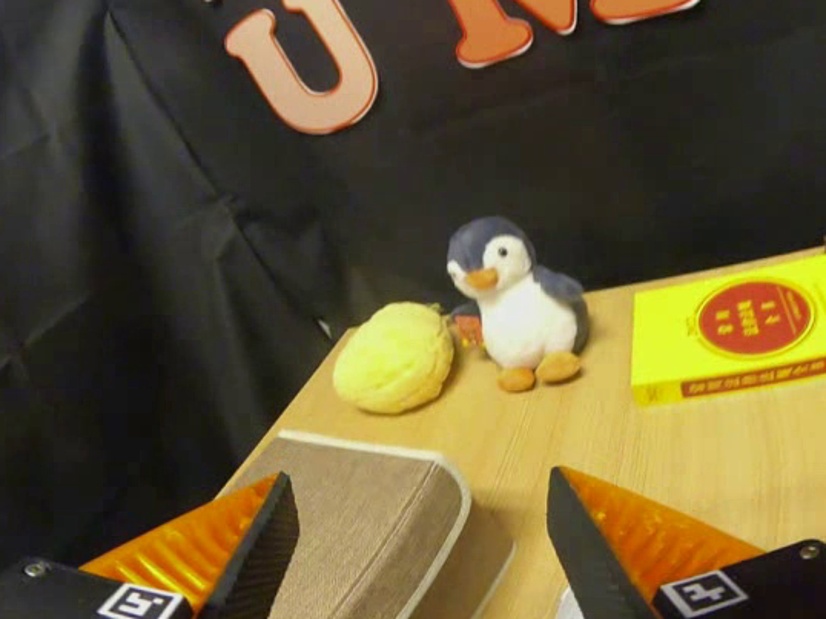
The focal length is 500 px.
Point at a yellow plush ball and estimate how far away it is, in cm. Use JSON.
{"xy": [393, 358], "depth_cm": 60.4}
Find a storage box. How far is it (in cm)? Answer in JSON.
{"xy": [352, 561], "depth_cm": 25.9}
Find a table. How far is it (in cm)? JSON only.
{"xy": [797, 469], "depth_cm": 29.9}
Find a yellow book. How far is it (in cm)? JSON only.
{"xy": [748, 327], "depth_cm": 43.6}
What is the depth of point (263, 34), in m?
0.782
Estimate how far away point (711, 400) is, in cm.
42.2
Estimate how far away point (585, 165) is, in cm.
68.2
